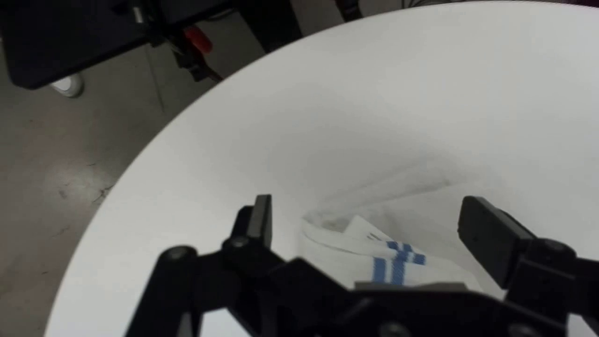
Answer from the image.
> Say whether the point at [543, 175] is located less than 100 mm from the camera that shot this. Write 1 for yes and 0 for no.
0
> How far does the towel near [337, 262] lie from the point of view of this shot? Answer in millimeters.
305 mm.
> How far does the camera sit from the point at [147, 322]? Answer in millimeters.
83 mm.
> Which is at a greater distance from the camera, the point at [538, 178] or the point at [58, 35]?
The point at [58, 35].
